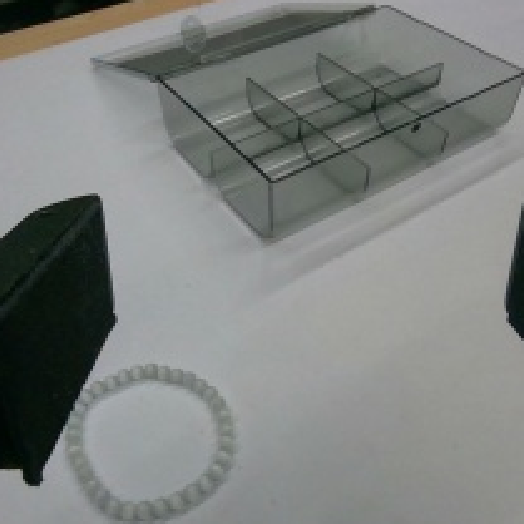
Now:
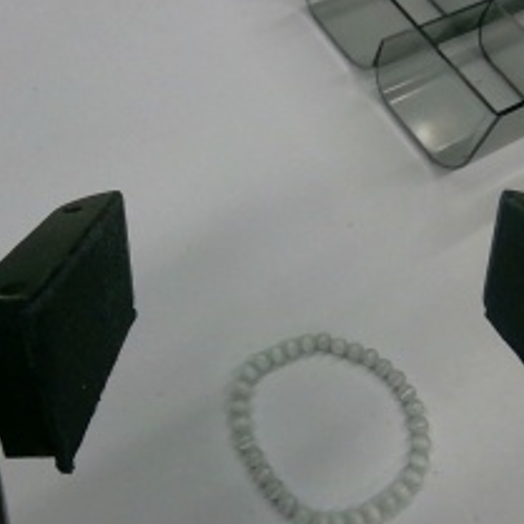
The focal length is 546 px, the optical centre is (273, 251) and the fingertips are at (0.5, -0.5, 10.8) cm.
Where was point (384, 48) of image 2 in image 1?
[214, 159]
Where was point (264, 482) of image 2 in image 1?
[86, 483]
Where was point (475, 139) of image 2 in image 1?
[272, 207]
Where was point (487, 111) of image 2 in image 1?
[267, 182]
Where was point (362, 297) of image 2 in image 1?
[189, 336]
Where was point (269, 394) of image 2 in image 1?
[101, 414]
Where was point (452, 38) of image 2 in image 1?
[280, 149]
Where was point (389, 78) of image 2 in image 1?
[225, 181]
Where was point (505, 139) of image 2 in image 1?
[322, 213]
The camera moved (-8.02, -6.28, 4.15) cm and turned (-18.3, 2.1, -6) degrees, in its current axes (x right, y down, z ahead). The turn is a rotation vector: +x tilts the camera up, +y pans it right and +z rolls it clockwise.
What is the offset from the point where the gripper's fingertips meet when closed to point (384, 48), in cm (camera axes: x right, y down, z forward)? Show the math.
Match in image 1: (214, 159)
Lens distortion: small
Corrected for the turn = (214, 159) rotated by (18.3, -2.1, 6) degrees = (206, -46)
Shift in x = 206 - 384 = -178 px
Pixels from centre = 206 - 273 = -67 px
Depth = (focal length * move right - pixels from centre * move ahead) / shift = (546 * (-8.02) - (-67) * 4.15) / (-178) = (-4378.92 - (-278.05)) / (-178) = -4100.87 / (-178) = 23.0 cm
Right of the camera = (x - centre x) * depth / focal length = (384 - 273) * 23.0 / 546 = 4.7 cm
Down from the camera = (y - centre y) * depth / focal length = (48 - 251) * 23.0 / 546 = -8.6 cm
Offset = (right, down, depth) - fingertips = (4.7, -8.6, 23.0) - (0.5, -0.5, 10.8) = (4.2, -8.1, 12.2) cm
Between the fingers? no
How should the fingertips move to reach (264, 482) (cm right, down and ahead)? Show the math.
Match in image 1: (86, 483)
Lens distortion: small
Corrected for the turn = (86, 483) rotated by (18.3, -2.1, 6) degrees = (65, 278)
Shift in y = 278 - 482 = -204 px
Pixels from centre = 278 - 251 = 27 px
Depth = (focal length * move down - pixels from centre * move ahead) / shift = (546 * (-6.28) - 27 * 4.15) / (-204) = (-3428.88 - 112.05) / (-204) = -3540.93 / (-204) = 17.4 cm
Right of the camera = (x - centre x) * depth / focal length = (264 - 273) * 17.4 / 546 = -0.3 cm
Down from the camera = (y - centre y) * depth / focal length = (482 - 251) * 17.4 / 546 = 7.4 cm
Offset = (right, down, depth) - fingertips = (-0.3, 7.4, 17.4) - (0.5, -0.5, 10.8) = (-0.8, 7.9, 6.6) cm
Between the fingers? no
